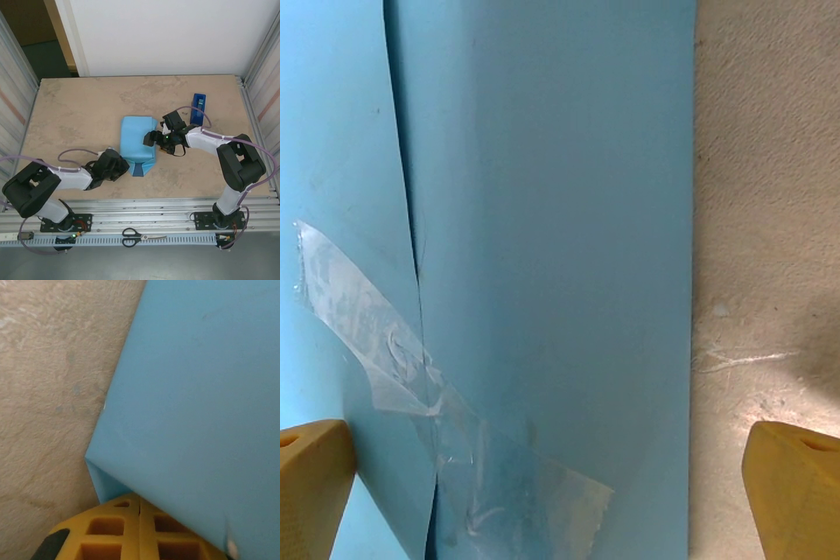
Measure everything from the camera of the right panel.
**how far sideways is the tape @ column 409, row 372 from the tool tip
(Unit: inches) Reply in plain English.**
Taken left-right from the claw, the tape @ column 409, row 372 is located 1.0 in to the left.

